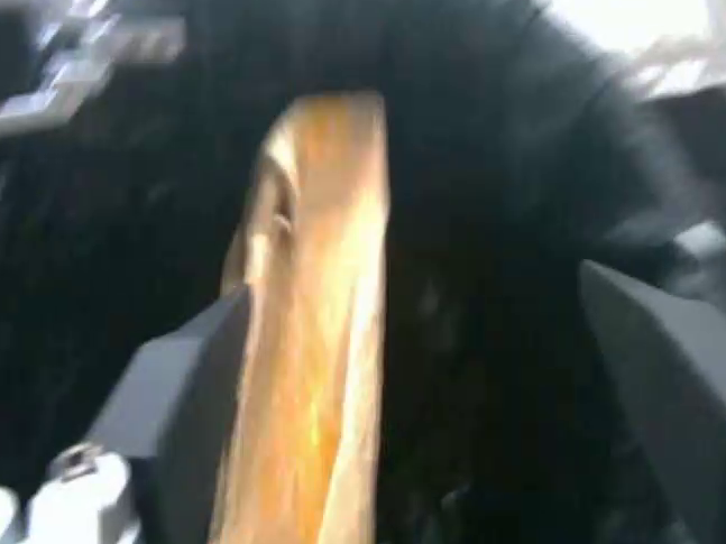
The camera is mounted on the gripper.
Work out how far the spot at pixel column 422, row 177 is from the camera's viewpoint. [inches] 10.0
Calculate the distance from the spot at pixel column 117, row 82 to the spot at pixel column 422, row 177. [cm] 13.3
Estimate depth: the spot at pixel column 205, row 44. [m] 0.235
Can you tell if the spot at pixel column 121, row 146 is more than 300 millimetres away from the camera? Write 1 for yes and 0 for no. 0
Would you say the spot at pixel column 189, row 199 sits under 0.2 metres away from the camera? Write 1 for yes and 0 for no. 0
